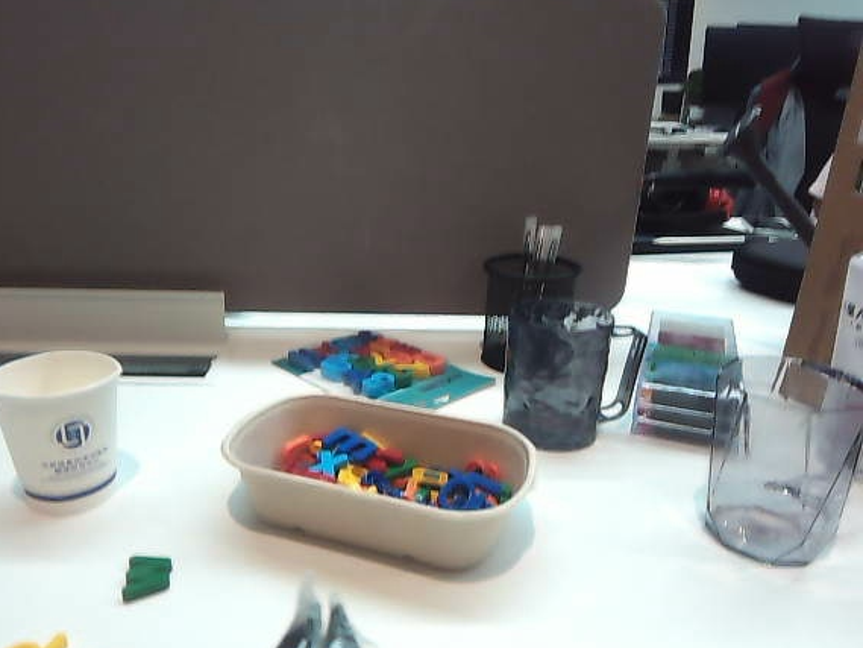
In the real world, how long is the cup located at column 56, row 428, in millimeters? Approximately 96 millimeters.
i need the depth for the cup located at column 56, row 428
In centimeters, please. Close to 40.1 centimeters.
